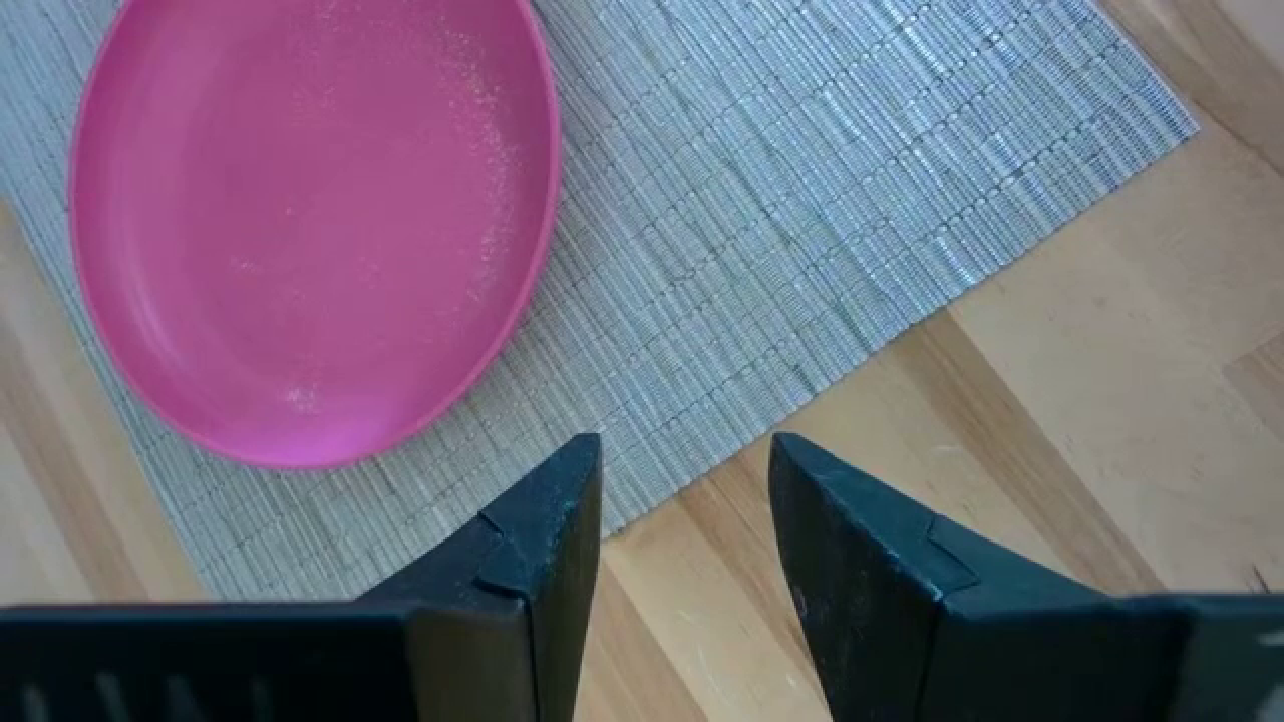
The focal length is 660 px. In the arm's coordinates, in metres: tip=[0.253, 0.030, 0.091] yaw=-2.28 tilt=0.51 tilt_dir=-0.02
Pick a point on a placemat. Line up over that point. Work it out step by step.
Placemat: pixel (863, 241)
Where the gripper would land: (776, 428)
Gap right in the image ≈ 0.026 m
Gap up in the image ≈ 0.056 m
Image right, in the arm's axes = (cos(yaw), sin(yaw)) = (cos(-2.28), sin(-2.28)) = (-0.651, -0.759)
Image up, in the arm's axes = (-sin(yaw), cos(yaw)) = (0.759, -0.651)
Move = gap right × image right + gap up × image up = 0.026 × (-0.651, -0.759) + 0.056 × (0.759, -0.651) = (0.026, -0.056) m
Goal = tip + move = (0.253, 0.030) + (0.026, -0.056) = (0.279, -0.026) m
Length of the move = √(0.026² + (-0.056)²) = 0.062 m
Lined up to begin with (within 0.02 m)? 0.062 ≥ 0.02, so no
